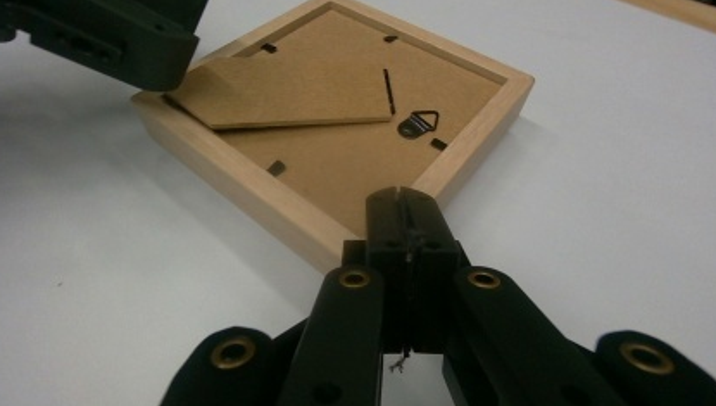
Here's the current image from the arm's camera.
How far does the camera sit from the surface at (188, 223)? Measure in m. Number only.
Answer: 0.149
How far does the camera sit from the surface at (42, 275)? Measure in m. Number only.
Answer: 0.135
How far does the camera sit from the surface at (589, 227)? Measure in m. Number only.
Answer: 0.151
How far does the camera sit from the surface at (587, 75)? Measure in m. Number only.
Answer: 0.211
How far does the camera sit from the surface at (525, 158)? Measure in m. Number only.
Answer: 0.173
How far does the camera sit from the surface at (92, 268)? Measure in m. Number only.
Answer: 0.137
